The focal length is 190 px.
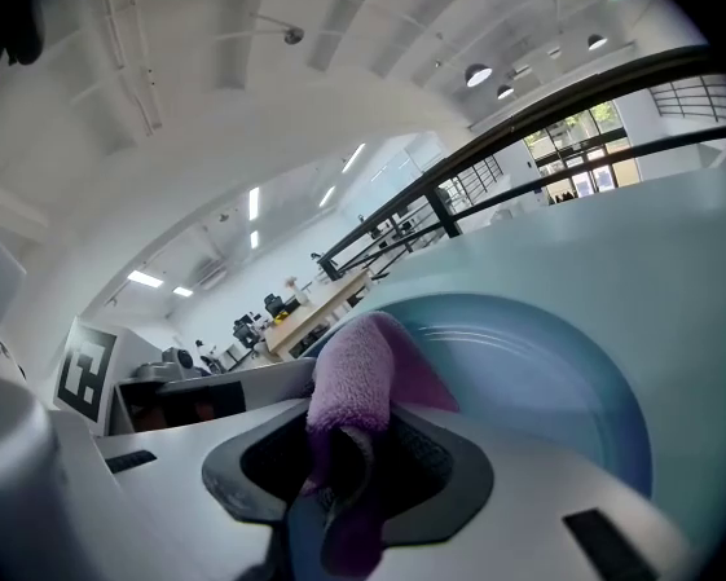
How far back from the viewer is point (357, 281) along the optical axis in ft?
4.254

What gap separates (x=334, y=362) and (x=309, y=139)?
9.838 feet

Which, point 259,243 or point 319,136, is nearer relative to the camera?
point 319,136

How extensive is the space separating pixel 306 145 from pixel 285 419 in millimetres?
2925

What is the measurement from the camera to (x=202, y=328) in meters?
4.453

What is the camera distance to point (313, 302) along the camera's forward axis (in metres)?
1.447

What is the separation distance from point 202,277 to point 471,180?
25.466 ft

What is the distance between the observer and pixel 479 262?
420mm

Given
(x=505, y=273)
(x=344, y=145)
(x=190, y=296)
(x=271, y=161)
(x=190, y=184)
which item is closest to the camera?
(x=505, y=273)

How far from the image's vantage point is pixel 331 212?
20.886 ft

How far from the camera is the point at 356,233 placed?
1.392m

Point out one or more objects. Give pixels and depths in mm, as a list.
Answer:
- bunched purple cloth (353, 360): 93 mm

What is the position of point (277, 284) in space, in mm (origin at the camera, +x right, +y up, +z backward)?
(-2520, 210, -5440)

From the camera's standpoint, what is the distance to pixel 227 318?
4.773 meters

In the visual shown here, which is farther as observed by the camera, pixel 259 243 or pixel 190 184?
pixel 259 243

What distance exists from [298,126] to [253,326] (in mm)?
4654

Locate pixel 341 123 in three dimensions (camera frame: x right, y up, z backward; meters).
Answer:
(-0.290, 2.519, -2.439)

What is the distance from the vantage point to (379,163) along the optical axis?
5.305 m
